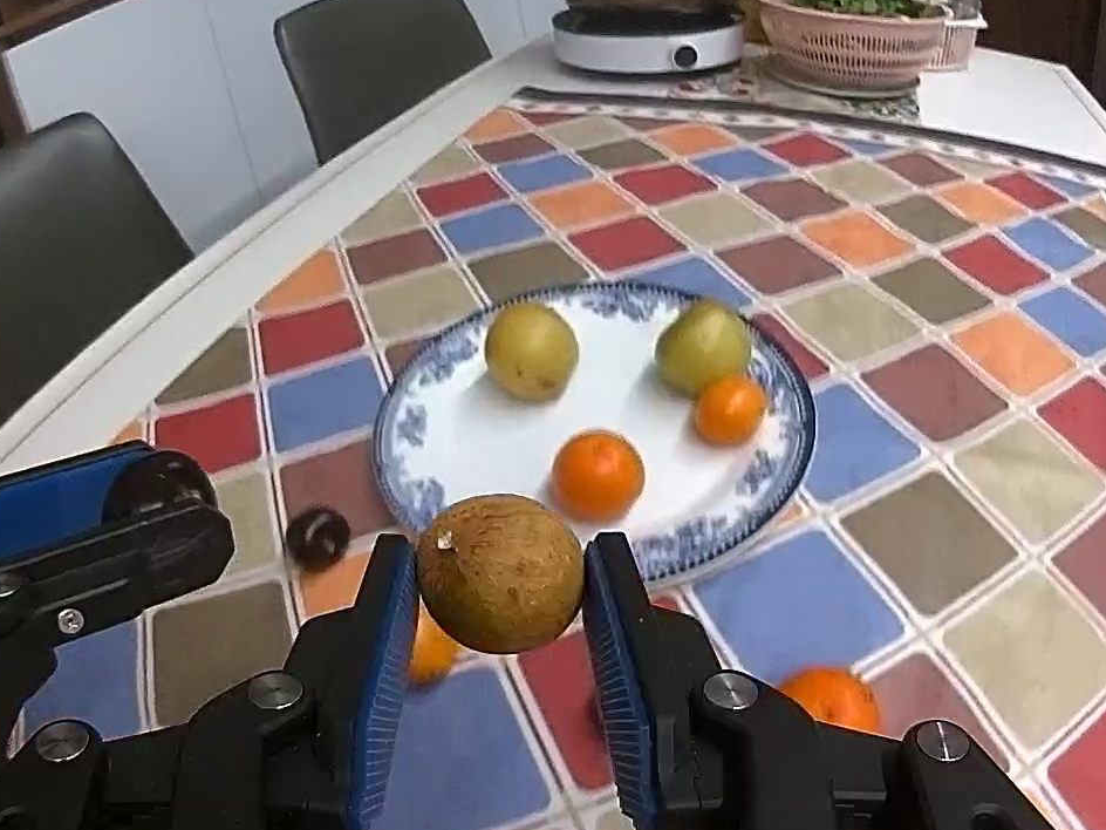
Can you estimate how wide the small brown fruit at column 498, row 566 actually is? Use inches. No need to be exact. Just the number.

1

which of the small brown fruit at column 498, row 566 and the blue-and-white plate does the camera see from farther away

blue-and-white plate

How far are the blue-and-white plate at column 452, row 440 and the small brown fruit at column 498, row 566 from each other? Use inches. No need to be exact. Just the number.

10

